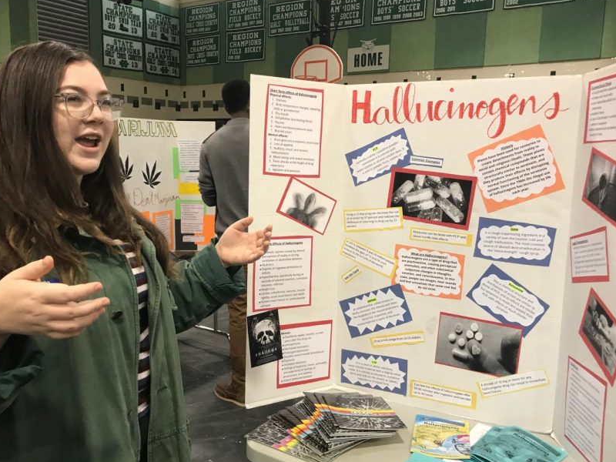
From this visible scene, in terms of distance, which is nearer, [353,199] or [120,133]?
[353,199]

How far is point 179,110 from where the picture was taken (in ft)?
22.5

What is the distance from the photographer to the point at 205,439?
264 cm

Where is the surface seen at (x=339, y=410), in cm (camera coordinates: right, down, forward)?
(9, 48, 129)

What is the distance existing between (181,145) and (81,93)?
268cm

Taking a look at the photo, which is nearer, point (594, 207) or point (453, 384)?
point (594, 207)

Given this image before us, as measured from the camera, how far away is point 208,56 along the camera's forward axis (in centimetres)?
655

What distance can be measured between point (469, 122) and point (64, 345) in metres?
1.10

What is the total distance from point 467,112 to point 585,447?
0.86m

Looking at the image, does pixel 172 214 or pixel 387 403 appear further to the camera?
pixel 172 214

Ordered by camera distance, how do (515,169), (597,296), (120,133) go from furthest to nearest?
(120,133)
(515,169)
(597,296)

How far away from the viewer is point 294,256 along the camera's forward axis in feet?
4.70

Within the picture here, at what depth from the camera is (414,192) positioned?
1.37 metres

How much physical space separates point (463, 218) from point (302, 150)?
49 centimetres

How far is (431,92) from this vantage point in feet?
4.39

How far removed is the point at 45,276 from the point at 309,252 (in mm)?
717

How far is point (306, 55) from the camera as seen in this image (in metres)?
4.33

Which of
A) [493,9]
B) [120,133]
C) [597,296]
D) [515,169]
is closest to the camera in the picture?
[597,296]

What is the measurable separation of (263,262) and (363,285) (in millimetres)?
308

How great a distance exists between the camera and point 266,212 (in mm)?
1387

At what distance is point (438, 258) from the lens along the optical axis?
53.2 inches

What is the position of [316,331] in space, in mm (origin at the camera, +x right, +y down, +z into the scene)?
(25, 307, 1478)

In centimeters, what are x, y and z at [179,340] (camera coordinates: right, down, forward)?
(-106, 90, 398)
